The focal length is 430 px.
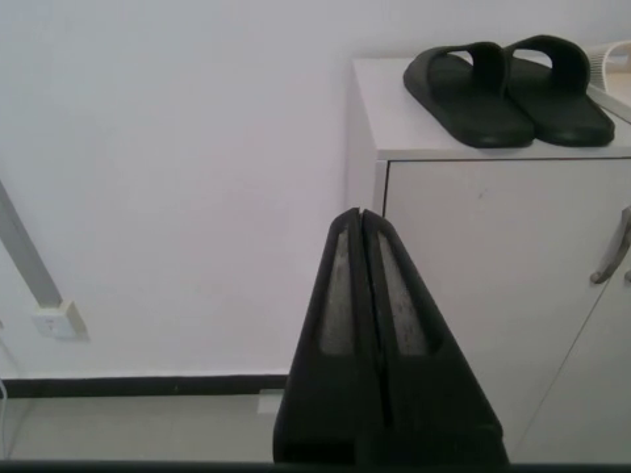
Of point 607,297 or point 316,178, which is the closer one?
point 607,297

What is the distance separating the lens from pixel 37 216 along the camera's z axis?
0.641 meters

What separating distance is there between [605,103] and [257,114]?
0.385m

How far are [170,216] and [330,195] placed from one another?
0.242m

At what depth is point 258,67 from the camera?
52.7 centimetres

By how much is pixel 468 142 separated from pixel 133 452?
802 mm

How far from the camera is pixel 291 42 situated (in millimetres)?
513

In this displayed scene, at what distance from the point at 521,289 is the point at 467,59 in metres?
0.239

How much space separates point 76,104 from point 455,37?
1.568ft

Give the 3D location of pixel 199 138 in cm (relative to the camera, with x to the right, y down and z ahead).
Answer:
(-15.6, -13.1, 57.6)

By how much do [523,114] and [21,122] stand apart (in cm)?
59.1

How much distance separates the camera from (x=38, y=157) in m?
0.586

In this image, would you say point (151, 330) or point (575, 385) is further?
point (151, 330)

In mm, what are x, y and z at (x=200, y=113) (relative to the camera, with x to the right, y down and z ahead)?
(-149, -159, 558)

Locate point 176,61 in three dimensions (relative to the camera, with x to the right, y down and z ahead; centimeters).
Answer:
(-16.8, -21.2, 52.1)

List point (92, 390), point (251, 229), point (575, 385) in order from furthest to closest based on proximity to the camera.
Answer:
1. point (92, 390)
2. point (251, 229)
3. point (575, 385)

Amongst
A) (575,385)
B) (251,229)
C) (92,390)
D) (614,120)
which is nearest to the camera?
(614,120)

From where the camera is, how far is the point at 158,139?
1.888 ft

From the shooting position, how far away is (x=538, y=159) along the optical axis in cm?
31.7

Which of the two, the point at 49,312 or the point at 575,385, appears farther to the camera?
the point at 49,312

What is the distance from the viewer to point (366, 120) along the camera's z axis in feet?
1.179

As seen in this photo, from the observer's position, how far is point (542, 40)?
37.3 centimetres

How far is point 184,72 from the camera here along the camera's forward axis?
52.9cm
